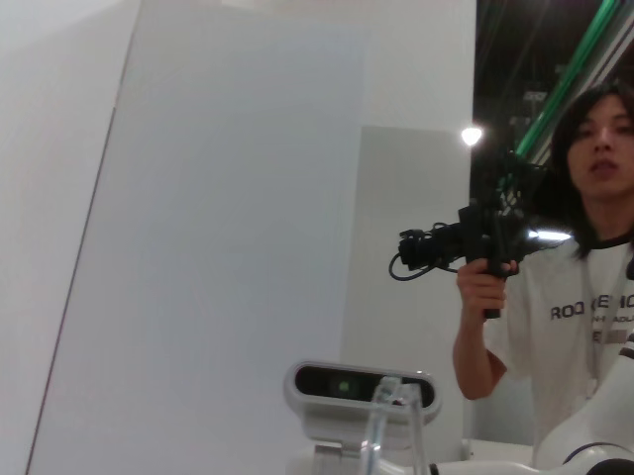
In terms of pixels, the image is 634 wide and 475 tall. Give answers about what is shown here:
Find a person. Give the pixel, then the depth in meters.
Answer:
(584, 298), 1.087 meters

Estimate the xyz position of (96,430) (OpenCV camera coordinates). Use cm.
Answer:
(-27.5, 24.6, 78.5)

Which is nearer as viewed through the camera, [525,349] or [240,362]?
[240,362]

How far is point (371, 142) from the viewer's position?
203.8 cm

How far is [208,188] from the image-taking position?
910mm

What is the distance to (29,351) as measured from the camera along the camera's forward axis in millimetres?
756

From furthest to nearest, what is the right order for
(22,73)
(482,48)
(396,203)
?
(482,48) → (396,203) → (22,73)

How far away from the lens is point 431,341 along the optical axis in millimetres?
1777

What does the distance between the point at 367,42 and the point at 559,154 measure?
17.41 inches

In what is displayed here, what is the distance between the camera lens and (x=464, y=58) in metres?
2.111

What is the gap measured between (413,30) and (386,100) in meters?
0.303

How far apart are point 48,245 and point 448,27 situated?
178.2 cm

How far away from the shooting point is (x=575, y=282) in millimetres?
1108

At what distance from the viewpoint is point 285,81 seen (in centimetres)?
98.5

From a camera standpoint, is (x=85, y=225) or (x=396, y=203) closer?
(x=85, y=225)

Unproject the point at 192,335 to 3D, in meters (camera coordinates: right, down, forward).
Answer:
(-0.162, 0.132, 0.834)

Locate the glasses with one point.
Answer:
(375, 431)

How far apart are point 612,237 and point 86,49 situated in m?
0.923

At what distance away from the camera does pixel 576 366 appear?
3.533 ft
